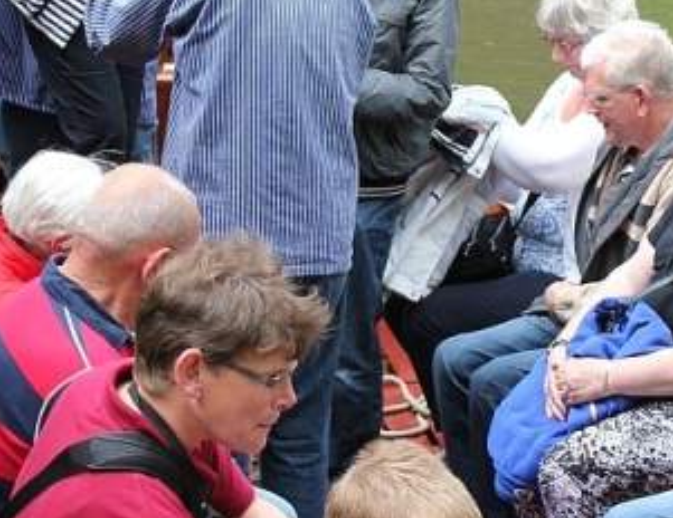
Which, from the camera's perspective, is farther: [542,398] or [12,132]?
[12,132]

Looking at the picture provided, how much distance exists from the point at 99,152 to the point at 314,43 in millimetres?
1306

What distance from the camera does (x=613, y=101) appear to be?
454 cm

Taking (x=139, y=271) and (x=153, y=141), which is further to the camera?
(x=153, y=141)

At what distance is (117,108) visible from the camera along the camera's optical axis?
17.7 ft

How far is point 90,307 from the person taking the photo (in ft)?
11.2

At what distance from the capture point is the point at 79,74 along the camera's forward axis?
537 cm

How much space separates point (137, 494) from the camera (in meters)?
2.71

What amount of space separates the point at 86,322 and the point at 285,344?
659mm

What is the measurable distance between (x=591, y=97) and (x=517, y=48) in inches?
374

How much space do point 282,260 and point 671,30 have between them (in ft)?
34.7

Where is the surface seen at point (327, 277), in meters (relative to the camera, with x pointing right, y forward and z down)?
(-0.02, 4.45, 0.04)

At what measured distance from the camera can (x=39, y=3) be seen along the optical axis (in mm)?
5255

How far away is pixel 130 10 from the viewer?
4.45 metres

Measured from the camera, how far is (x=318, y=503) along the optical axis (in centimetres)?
460

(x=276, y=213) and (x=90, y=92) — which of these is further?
(x=90, y=92)

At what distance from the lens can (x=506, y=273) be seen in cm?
537

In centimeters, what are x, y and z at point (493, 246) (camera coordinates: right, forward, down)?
(37, 534, -3)

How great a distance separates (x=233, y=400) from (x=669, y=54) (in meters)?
1.97

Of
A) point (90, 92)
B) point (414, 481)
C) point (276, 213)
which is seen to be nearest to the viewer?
point (414, 481)

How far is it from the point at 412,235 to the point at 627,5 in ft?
2.37

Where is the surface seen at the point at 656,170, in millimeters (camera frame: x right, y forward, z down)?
(643, 4575, -178)

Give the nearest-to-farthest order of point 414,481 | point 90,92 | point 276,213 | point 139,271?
1. point 414,481
2. point 139,271
3. point 276,213
4. point 90,92
